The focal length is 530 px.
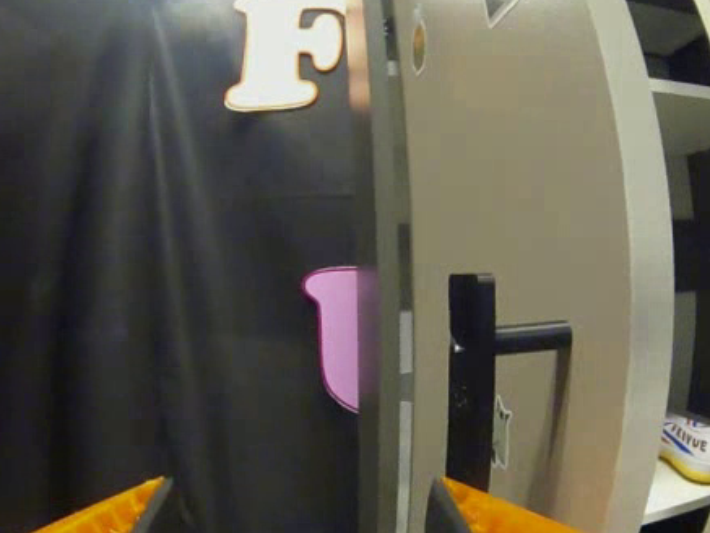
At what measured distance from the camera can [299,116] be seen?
885mm

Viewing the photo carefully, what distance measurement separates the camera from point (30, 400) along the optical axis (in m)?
0.544

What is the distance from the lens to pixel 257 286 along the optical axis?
0.895m

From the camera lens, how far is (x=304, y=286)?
873 mm

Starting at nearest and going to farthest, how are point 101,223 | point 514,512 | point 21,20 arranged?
point 514,512 → point 21,20 → point 101,223

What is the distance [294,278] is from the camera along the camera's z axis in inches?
35.28

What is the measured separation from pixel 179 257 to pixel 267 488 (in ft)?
1.731

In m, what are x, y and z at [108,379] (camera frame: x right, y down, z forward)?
(-0.400, 0.213, 0.762)

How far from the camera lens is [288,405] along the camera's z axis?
905 millimetres

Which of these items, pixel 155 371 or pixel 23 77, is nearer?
pixel 23 77

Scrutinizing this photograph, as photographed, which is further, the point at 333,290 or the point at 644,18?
the point at 333,290

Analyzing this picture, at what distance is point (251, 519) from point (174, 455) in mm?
214

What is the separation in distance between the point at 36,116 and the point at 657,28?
84.3 centimetres

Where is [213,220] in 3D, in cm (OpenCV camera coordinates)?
(-24.9, -9.3, 88.9)

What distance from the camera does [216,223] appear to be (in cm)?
88.9

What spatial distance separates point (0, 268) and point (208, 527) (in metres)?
0.733

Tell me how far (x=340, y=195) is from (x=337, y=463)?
1.845 feet

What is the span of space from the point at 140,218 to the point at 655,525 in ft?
3.341

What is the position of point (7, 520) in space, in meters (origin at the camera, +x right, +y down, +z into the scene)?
(-0.402, 0.349, 0.443)

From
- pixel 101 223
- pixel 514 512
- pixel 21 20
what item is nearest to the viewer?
pixel 514 512

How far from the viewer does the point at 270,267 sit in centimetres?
89.4

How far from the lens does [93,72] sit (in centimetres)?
71.4

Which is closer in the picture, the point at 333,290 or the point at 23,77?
the point at 23,77
